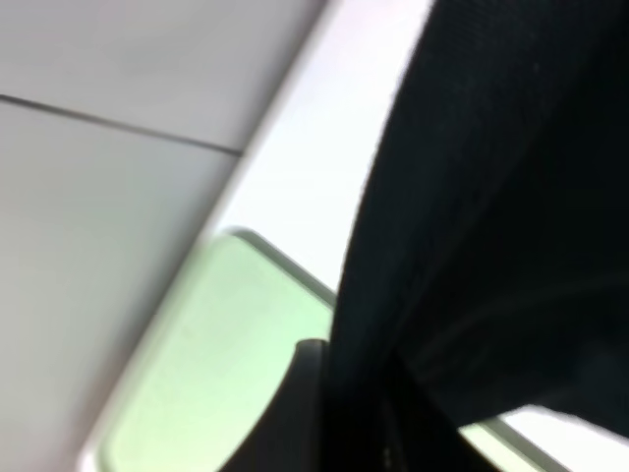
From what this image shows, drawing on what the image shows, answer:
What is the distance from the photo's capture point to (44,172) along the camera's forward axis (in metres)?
0.359

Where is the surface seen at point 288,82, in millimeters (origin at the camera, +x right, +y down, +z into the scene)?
(-20, -122, 484)

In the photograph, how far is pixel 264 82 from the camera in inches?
18.29

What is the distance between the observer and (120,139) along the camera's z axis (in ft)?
1.279

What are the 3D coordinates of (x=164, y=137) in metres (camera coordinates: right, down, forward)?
(-0.104, -0.067, 0.419)

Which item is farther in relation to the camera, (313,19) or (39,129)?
(313,19)

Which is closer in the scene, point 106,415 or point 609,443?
point 609,443

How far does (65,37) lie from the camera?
317 mm

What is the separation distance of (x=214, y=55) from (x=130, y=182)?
10.5 cm

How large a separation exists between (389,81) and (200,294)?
0.795 ft

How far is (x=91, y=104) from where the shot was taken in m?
0.356

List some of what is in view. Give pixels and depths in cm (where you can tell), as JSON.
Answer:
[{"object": "tray", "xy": [226, 344], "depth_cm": 50.5}, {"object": "shirt cloth", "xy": [491, 198]}]

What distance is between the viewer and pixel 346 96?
0.463 meters

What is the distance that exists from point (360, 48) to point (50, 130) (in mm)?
234

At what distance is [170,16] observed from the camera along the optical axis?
36.1cm

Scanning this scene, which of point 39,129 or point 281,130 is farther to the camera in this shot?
point 281,130

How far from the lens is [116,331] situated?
20.47 inches

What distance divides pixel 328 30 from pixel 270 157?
0.361 ft
